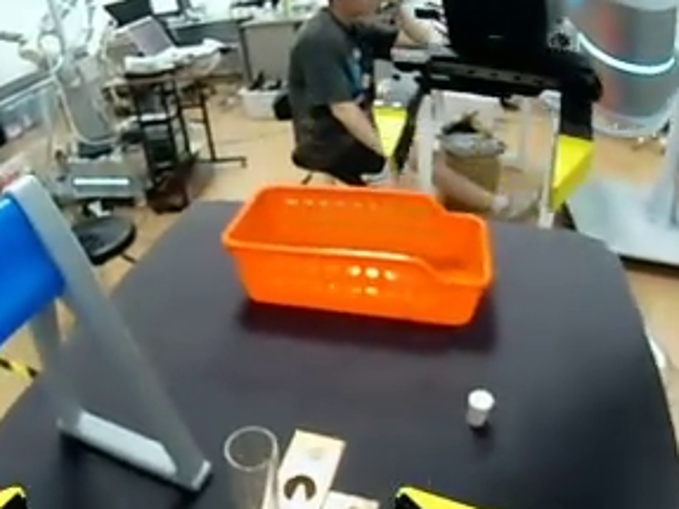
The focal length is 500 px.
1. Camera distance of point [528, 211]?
~2.460m.
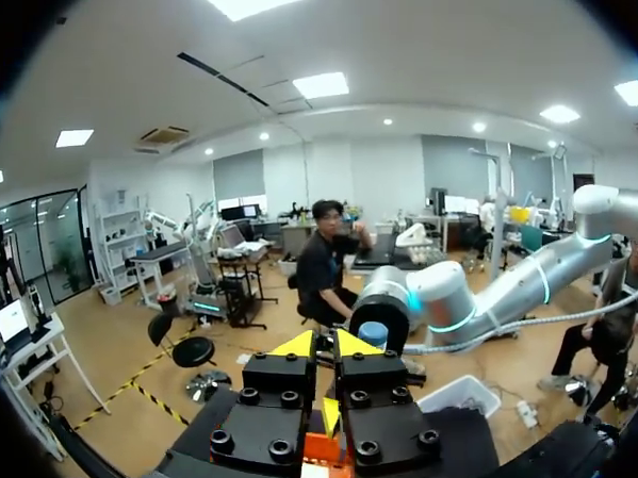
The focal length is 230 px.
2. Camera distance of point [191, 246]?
~2.336m.
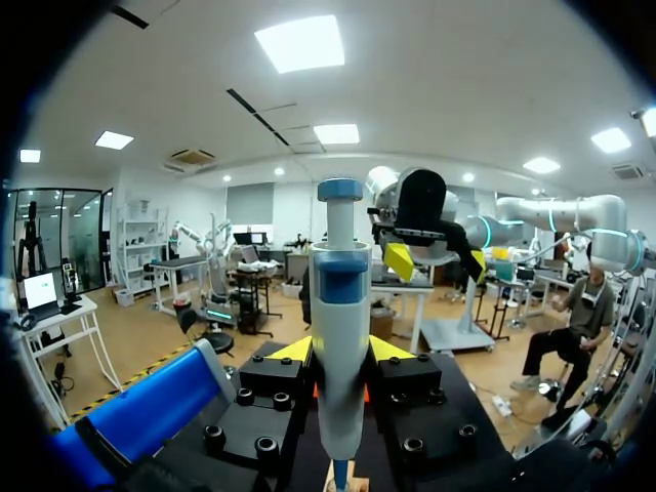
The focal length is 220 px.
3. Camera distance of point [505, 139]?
~2.051m.
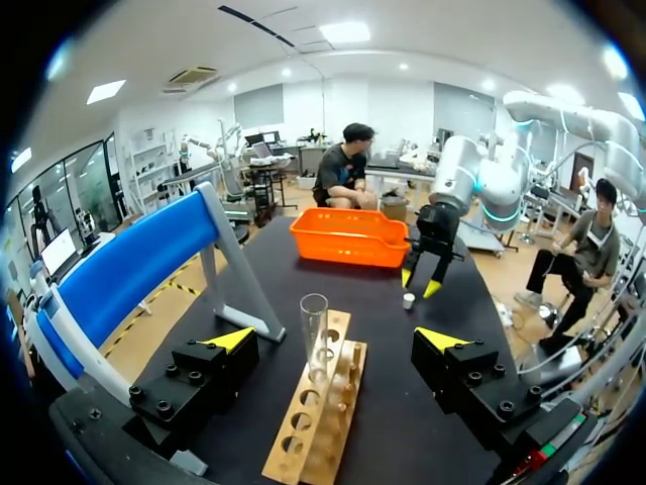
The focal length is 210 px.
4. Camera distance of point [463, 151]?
~0.372m.
